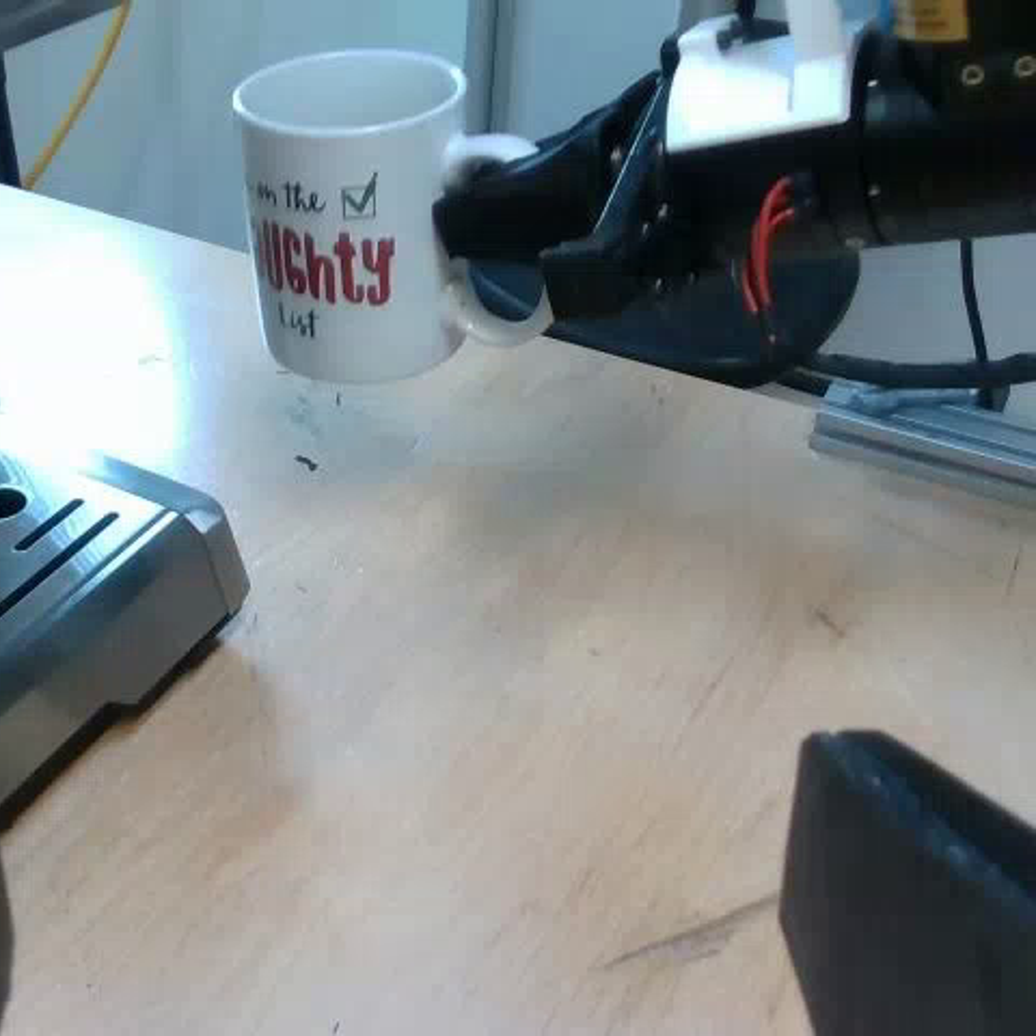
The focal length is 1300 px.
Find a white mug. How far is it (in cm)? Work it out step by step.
Location: (346, 216)
Opposite edges: (373, 50), (415, 373)
Apparent size = √((415 − 373)² + (373 − 50)²) = 326 px
True size ≈ 11.8 cm
Depth = focal length × true size ÷ apparent size = 1300 × 11.8 ÷ 326 = 47.1 cm
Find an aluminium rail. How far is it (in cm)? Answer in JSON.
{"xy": [931, 434], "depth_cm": 56.8}
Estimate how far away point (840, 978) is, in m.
0.110
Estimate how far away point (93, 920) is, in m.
0.395
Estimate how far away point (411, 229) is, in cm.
44.2
